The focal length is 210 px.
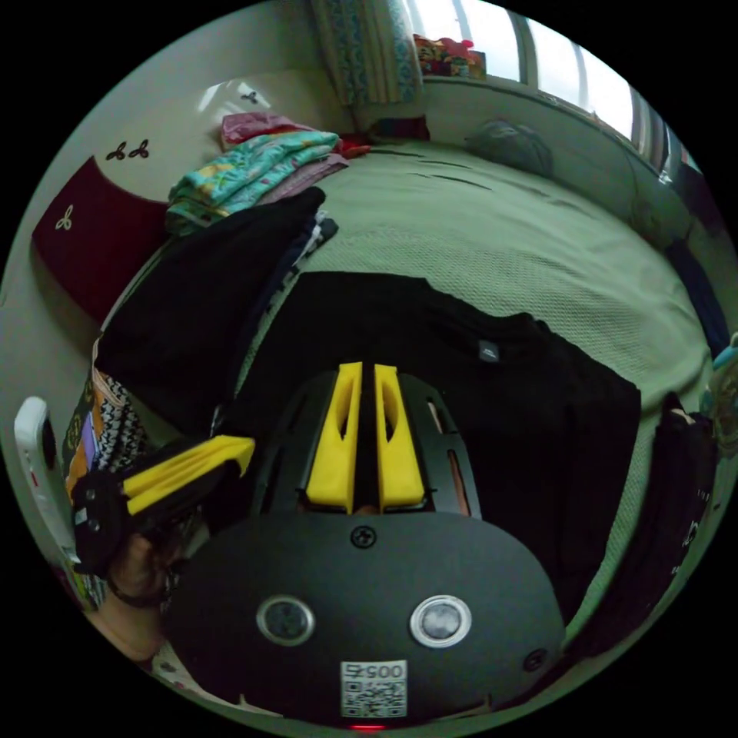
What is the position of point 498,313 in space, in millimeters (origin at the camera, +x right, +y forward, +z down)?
(165, 243, -78)

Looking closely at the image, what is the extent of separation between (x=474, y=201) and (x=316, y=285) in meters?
0.449

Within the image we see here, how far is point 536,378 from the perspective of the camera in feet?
0.635

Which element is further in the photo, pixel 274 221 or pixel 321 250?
pixel 321 250

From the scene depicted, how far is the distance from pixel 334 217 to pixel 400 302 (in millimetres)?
315

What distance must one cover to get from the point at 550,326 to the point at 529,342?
0.072 metres

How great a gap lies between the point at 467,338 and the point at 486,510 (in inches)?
6.98

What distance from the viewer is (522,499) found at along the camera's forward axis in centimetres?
15.5

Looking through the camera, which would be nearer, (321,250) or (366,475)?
(366,475)

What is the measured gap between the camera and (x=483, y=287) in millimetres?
261

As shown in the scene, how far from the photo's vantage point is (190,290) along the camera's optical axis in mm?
223

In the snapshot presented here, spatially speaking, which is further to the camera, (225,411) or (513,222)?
(513,222)

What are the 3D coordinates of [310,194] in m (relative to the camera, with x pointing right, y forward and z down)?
(-0.100, 0.274, -0.296)

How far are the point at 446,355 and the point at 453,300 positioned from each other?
2.83 inches

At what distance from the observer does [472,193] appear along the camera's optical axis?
41.1cm

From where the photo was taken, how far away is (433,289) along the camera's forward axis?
0.830ft

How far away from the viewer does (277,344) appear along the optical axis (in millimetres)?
255

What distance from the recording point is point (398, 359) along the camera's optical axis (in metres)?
0.228

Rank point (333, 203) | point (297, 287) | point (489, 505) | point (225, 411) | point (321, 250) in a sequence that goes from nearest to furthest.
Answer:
point (489, 505)
point (225, 411)
point (297, 287)
point (321, 250)
point (333, 203)

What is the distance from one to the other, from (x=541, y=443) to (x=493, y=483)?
0.212ft

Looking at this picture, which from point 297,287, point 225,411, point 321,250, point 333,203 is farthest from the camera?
point 333,203

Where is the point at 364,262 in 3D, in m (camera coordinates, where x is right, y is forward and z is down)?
(-0.011, 0.301, -0.168)

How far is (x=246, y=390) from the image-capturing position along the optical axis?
24.2cm
